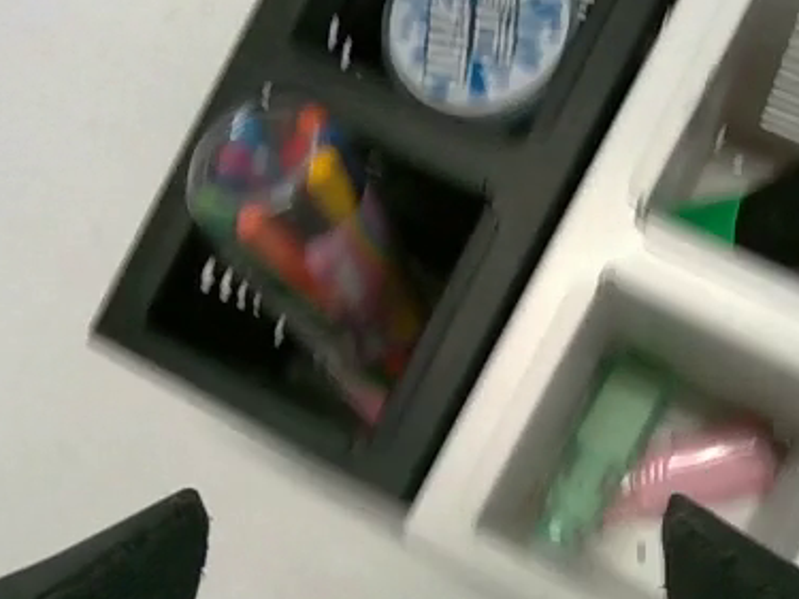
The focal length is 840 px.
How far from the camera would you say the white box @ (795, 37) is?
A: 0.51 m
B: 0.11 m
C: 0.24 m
C

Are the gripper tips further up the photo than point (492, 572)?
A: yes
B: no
A

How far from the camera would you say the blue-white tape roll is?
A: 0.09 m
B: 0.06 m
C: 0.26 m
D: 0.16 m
C

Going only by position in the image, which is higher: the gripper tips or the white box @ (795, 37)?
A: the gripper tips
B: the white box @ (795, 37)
B

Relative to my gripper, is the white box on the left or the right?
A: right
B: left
A

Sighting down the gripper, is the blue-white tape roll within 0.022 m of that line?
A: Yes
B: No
A

